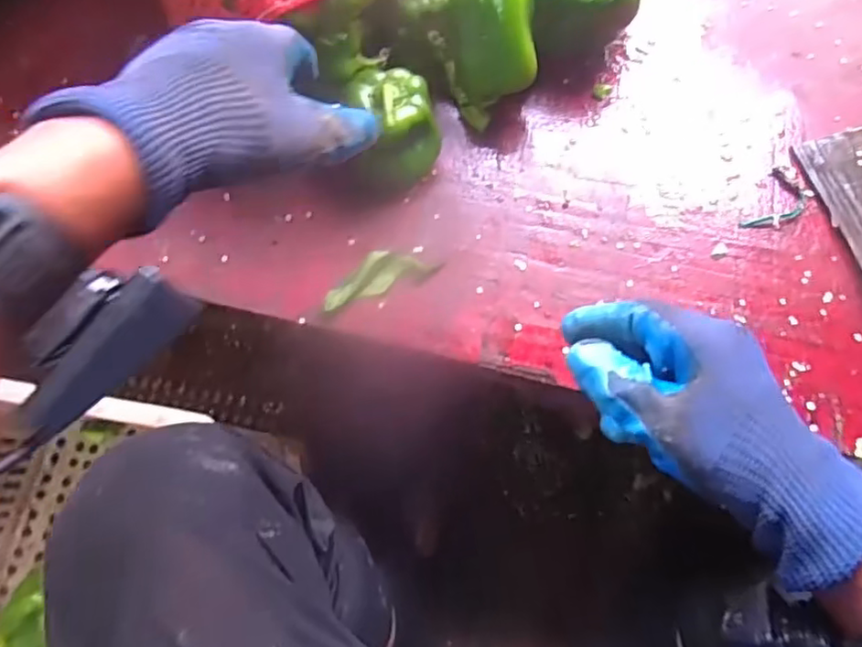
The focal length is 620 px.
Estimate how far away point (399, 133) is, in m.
0.448
